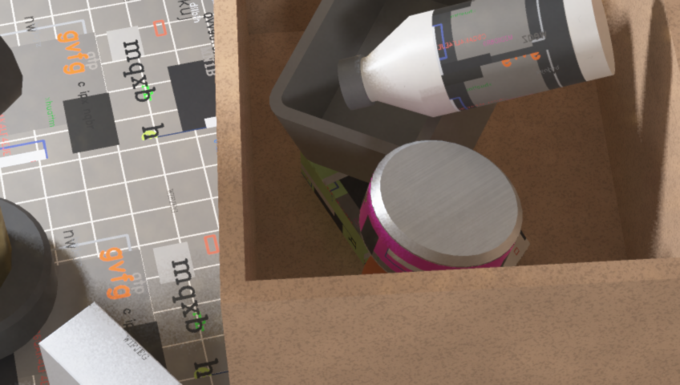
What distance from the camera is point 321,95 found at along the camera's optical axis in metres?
1.17

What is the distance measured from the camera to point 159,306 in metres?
1.18

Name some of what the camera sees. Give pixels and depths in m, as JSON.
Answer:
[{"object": "can", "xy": [439, 210], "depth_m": 1.003}]

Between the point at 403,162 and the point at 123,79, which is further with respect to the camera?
the point at 123,79

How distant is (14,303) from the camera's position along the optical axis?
44.95 inches

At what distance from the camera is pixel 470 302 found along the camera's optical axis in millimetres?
930

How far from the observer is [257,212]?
1219 mm

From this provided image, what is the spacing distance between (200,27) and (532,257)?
0.982 ft

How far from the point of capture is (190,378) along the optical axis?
1149 mm

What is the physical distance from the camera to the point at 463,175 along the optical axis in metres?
1.02

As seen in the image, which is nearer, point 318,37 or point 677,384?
point 677,384

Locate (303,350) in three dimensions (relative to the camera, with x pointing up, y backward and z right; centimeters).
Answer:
(-8.1, -95.7, -1.9)

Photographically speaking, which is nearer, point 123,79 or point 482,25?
point 482,25

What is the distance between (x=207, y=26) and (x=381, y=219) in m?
0.37

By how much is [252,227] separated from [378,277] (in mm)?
227

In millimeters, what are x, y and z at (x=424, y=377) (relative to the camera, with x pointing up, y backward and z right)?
(-97, -984, 44)

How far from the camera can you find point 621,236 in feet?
3.95

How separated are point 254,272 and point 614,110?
0.27 m
